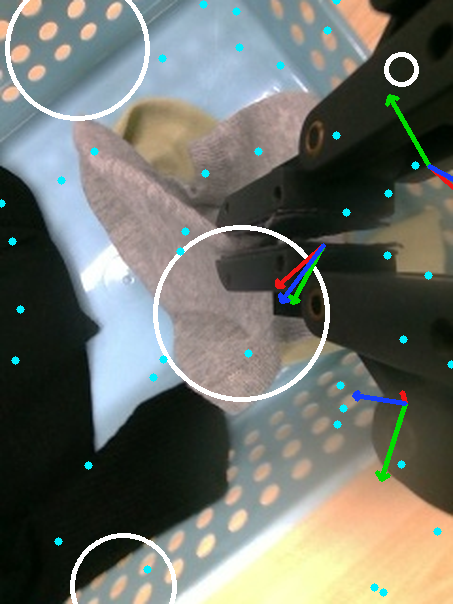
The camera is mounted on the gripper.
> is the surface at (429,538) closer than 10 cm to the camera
No.
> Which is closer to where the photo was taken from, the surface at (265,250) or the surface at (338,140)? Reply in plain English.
The surface at (338,140) is closer.
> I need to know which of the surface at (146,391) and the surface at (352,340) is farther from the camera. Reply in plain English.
My answer is the surface at (146,391).
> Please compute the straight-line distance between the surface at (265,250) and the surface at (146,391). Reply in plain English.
Around 14.9 cm.
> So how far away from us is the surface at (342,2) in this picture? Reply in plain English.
Roughly 20.4 cm.
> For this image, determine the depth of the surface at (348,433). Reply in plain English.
Maybe 15.2 cm.
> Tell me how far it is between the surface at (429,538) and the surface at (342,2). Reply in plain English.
The distance is about 29.3 cm.
